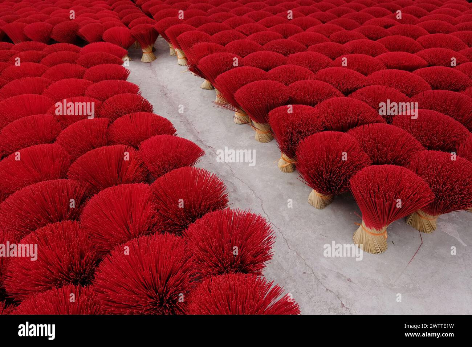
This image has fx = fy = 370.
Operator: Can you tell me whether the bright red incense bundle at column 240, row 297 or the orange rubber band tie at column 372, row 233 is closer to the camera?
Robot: bright red incense bundle
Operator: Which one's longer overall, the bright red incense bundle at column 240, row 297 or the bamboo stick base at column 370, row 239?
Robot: bright red incense bundle
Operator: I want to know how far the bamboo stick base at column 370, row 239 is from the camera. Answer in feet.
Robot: 5.2
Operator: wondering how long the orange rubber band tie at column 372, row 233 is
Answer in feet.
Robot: 0.5
